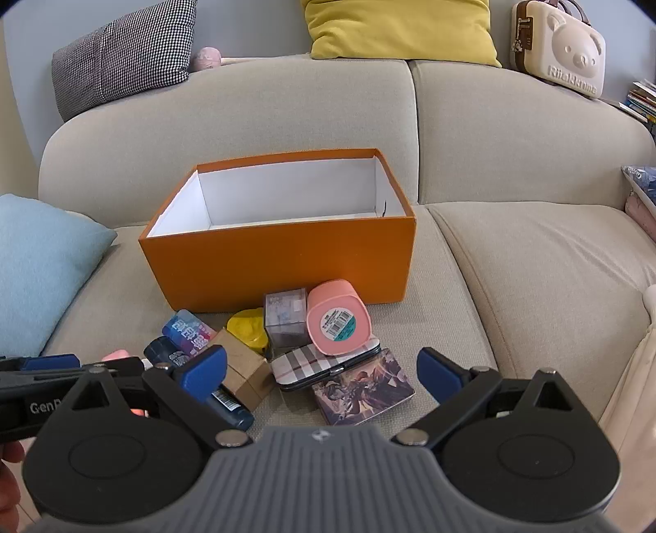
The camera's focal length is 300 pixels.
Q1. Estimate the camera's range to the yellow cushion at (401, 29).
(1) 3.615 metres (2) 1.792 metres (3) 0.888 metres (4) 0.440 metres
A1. (4) 0.440 metres

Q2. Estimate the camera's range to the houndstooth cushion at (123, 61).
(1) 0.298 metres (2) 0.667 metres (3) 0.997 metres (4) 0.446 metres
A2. (4) 0.446 metres

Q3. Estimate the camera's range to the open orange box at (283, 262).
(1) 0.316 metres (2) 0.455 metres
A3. (1) 0.316 metres

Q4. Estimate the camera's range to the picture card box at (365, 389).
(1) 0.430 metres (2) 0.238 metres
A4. (2) 0.238 metres

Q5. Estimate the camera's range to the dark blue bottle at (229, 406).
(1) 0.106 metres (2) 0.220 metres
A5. (2) 0.220 metres

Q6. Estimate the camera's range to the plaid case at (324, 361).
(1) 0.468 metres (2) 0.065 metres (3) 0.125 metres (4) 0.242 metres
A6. (4) 0.242 metres

